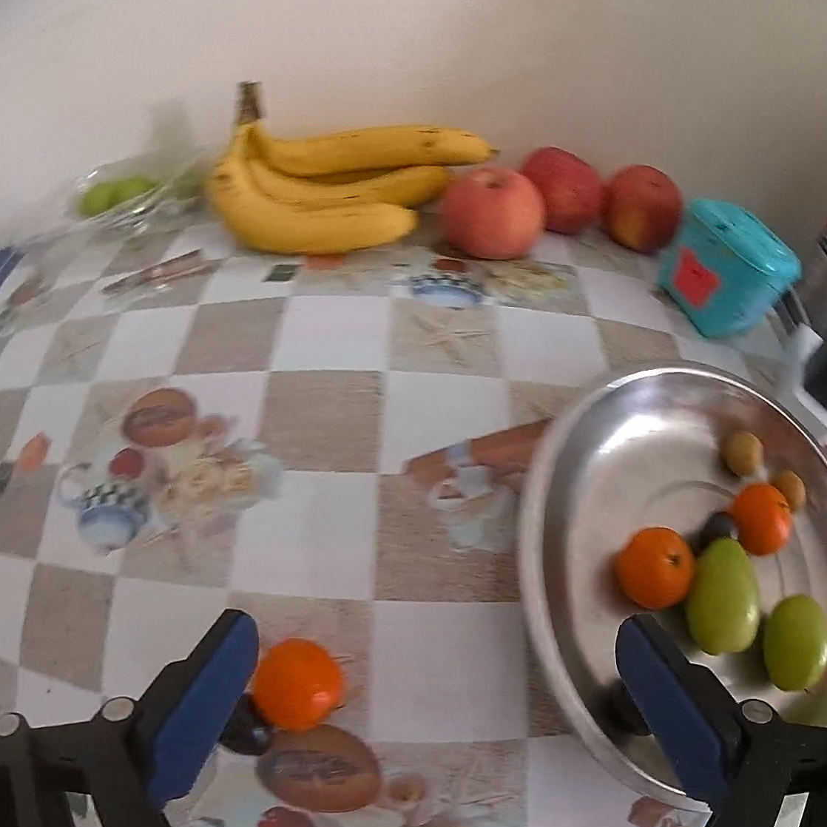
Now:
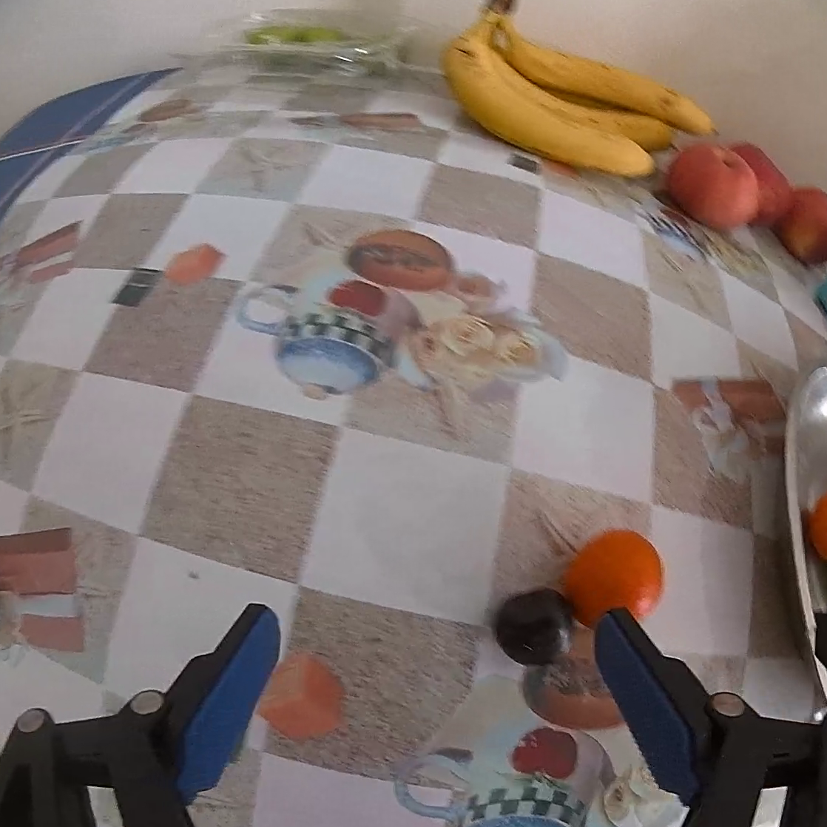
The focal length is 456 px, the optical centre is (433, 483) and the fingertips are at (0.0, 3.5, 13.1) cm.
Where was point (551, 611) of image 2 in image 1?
[239, 714]
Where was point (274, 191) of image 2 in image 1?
[81, 372]
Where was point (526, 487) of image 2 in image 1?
[244, 606]
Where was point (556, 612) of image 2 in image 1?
[246, 717]
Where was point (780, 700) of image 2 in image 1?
[580, 784]
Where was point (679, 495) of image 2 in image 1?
[409, 584]
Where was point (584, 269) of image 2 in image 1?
[315, 372]
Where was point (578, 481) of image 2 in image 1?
[293, 592]
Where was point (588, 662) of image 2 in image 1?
[315, 753]
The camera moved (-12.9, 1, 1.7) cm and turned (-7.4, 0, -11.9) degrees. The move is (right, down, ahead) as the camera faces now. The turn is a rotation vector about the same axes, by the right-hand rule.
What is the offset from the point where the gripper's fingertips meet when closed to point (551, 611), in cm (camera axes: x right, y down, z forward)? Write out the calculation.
Same point in image 1: (239, 714)
Lens distortion: too large to triangulate
Estimated depth ≈ 14.0 cm
Right of the camera ≈ 3.8 cm
Down from the camera ≈ 4.2 cm
From the fingertips = (right, down, depth) - fingertips = (3.8, 4.2, 14.0) - (0.0, 3.5, 13.1) = (3.8, 0.7, 0.9) cm
Between the fingers? maybe
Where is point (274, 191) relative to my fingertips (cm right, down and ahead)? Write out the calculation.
Same point in image 1: (81, 372)
Lens distortion: too large to triangulate
Estimated depth ≈ 20.5 cm
Right of the camera ≈ -8.9 cm
Down from the camera ≈ -16.3 cm
From the fingertips = (right, down, depth) - fingertips = (-8.9, -16.3, 20.5) - (0.0, 3.5, 13.1) = (-8.9, -19.8, 7.4) cm
Between the fingers? no
